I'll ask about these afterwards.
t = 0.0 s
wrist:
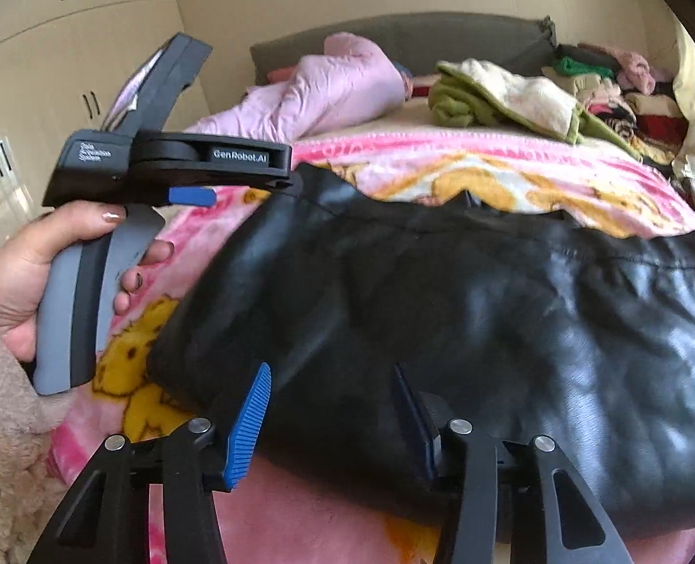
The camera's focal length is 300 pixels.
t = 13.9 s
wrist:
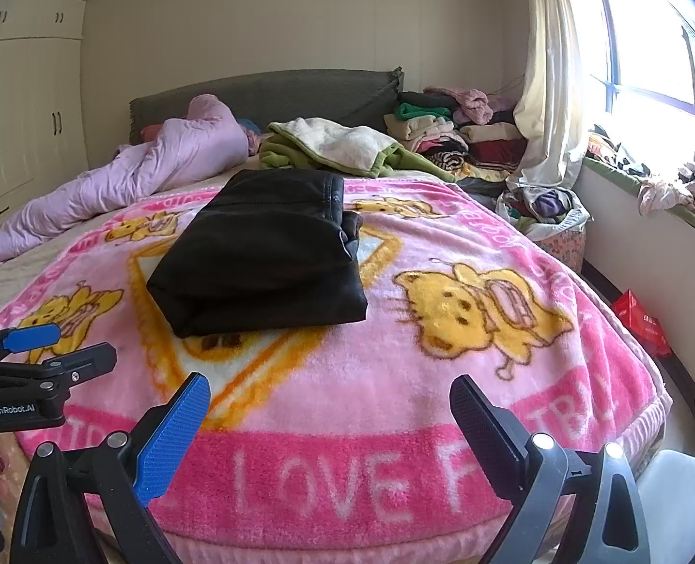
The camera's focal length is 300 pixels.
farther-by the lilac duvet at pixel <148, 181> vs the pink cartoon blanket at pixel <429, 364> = 61 cm.
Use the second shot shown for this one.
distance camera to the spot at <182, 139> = 94 cm.
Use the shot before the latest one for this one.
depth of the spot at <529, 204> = 33 cm.
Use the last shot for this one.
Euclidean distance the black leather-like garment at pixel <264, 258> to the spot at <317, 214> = 11 cm.
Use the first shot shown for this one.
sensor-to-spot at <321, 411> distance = 13 cm.
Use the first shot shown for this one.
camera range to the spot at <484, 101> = 68 cm.
